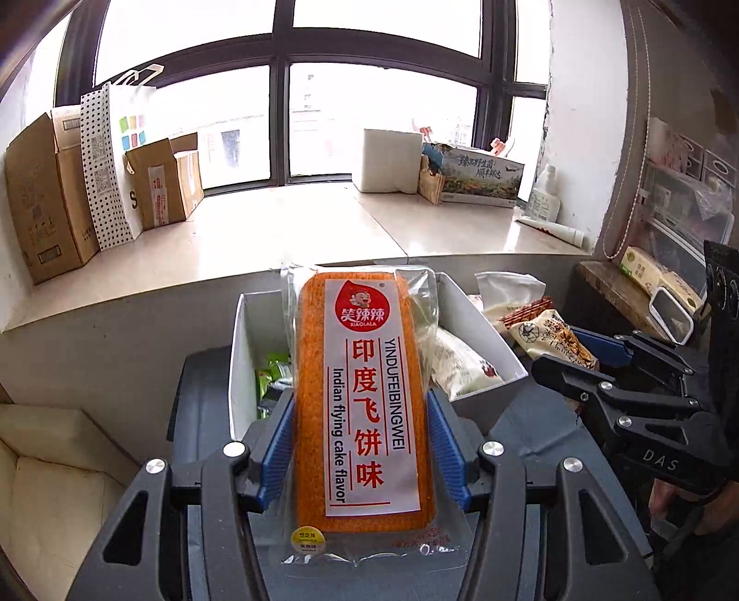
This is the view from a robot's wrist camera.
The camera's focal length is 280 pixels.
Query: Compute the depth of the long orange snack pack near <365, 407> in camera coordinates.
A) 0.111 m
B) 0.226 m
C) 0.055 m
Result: A) 0.111 m
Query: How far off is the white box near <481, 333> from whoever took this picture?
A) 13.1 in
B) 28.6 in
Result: A) 13.1 in
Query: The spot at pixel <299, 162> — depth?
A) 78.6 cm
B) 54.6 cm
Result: A) 78.6 cm
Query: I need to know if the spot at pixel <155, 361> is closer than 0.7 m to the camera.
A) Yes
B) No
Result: A) Yes
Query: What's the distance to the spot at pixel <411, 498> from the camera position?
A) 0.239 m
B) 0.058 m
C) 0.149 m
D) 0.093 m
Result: D) 0.093 m
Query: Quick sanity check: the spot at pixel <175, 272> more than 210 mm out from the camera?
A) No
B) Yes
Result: B) Yes
